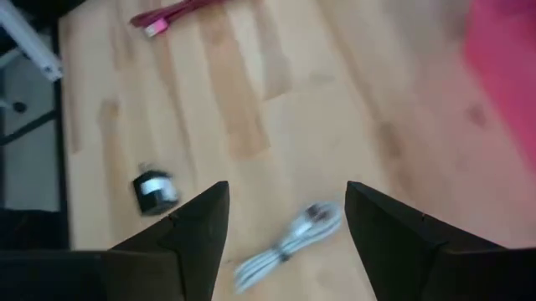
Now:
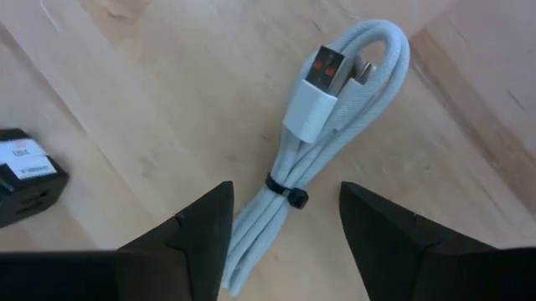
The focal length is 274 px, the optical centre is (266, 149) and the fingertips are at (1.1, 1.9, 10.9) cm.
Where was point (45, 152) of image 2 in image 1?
[171, 187]
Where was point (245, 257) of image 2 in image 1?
[250, 278]
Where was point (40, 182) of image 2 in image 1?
[167, 202]
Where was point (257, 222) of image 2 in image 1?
[261, 263]
